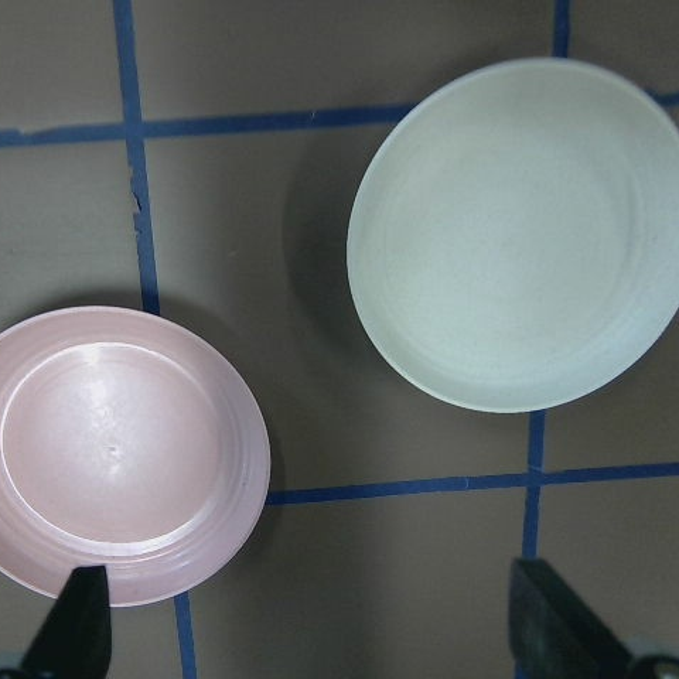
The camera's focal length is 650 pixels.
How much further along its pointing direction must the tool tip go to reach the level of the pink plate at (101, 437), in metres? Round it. approx. 0.24 metres
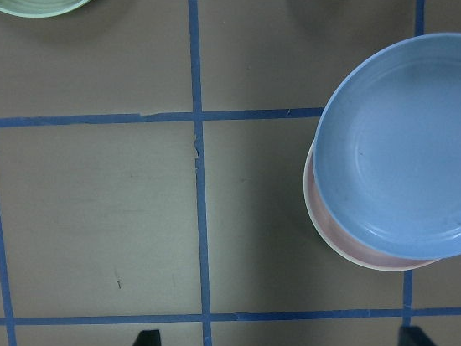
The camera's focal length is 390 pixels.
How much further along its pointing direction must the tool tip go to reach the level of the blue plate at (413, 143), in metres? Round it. approx. 0.23 metres
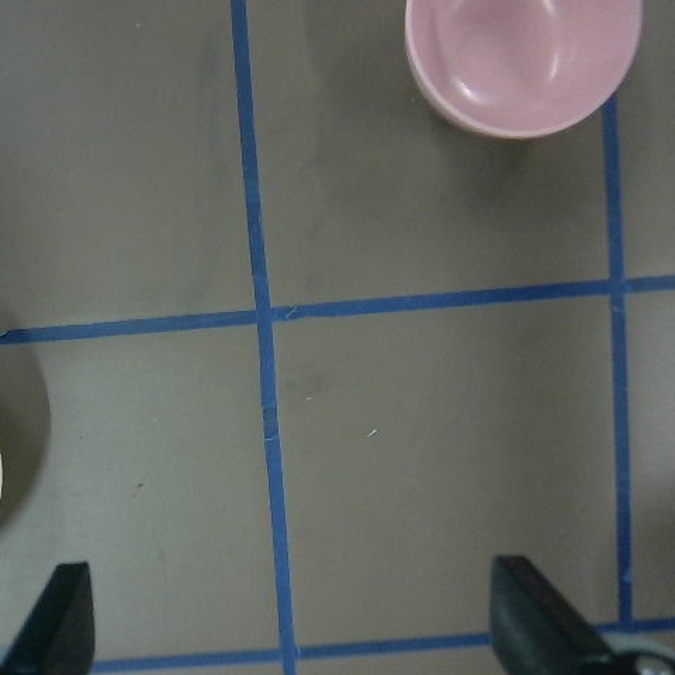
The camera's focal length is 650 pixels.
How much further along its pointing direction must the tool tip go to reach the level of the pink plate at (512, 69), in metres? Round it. approx. 0.28 metres
